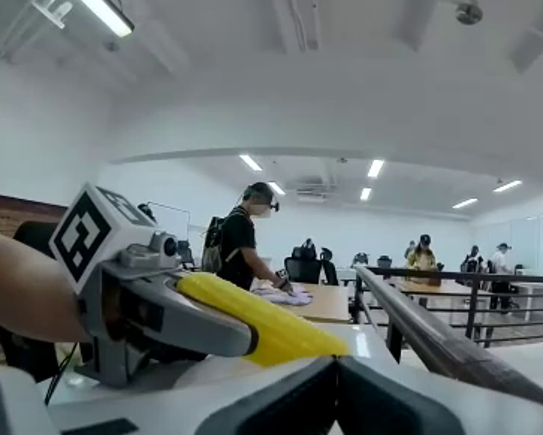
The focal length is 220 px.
1. What's the distance from my viewpoint to pixel (359, 47)? Spell it out.
Two hundred eleven centimetres
2. What's the distance from my viewpoint to pixel (316, 29)? Spell it out.
One hundred ninety-two centimetres
3. What's the distance from my viewpoint to pixel (199, 338)? Spell it out.
Fifteen centimetres
4. What's the distance from my viewpoint to pixel (341, 347)? Spell it out.
Fifteen centimetres
5. What's the distance from my viewpoint to pixel (317, 142)? Spell it out.
Two hundred ten centimetres
6. What's the distance from my viewpoint to pixel (264, 108)? Spell it out.
Two hundred thirty-two centimetres
7. How much distance separates the camera from pixel (519, 112)? Spell it out.
One hundred forty-eight centimetres
8. Tell me how far it is between pixel (317, 142) and pixel (264, 108). Spell it out.
Seventy-one centimetres
